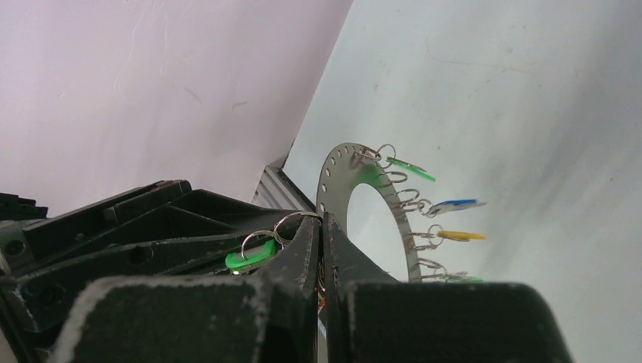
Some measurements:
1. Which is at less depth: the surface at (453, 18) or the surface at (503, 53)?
The surface at (503, 53) is closer to the camera.
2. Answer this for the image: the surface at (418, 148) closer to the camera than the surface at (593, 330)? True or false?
False.
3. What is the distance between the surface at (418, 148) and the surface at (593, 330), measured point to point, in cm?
It comes to 26.5 centimetres.
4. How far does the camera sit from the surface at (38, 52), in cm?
It's about 49.5 centimetres away.
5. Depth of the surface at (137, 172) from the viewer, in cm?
That's 65.4 centimetres.
